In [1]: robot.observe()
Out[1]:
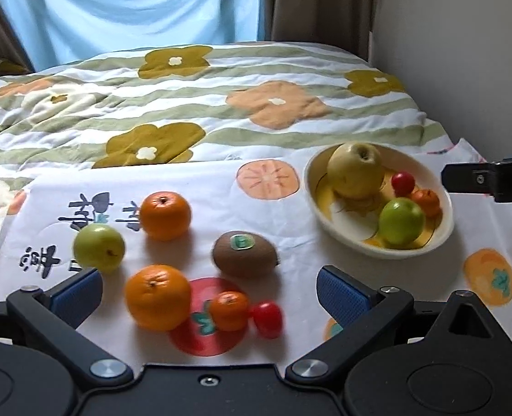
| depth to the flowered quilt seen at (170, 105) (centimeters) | 92.7 |
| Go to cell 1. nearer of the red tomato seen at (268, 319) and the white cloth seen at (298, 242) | red tomato |
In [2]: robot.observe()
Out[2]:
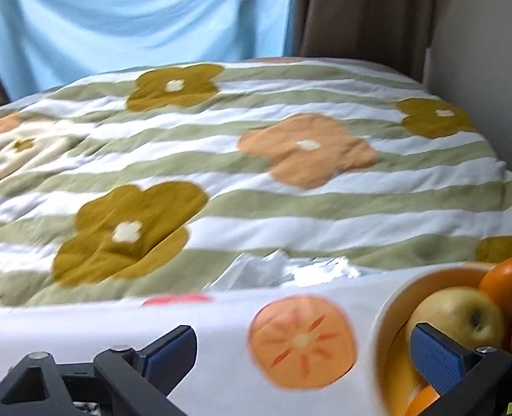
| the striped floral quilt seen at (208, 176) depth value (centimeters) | 71.4 |
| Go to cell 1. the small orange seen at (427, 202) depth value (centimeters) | 38.0 |
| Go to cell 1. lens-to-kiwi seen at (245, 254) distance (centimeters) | 31.7 |
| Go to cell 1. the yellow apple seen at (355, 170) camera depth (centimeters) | 38.2 |
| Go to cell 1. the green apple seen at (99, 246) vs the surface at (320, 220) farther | surface at (320, 220) |
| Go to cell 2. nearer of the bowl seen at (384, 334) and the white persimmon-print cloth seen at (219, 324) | bowl |
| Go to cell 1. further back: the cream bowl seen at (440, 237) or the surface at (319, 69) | surface at (319, 69) |
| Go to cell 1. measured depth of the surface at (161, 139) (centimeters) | 80.6 |
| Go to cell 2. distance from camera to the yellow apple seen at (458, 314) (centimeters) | 21.1 |
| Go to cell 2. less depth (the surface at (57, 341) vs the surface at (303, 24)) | surface at (57, 341) |
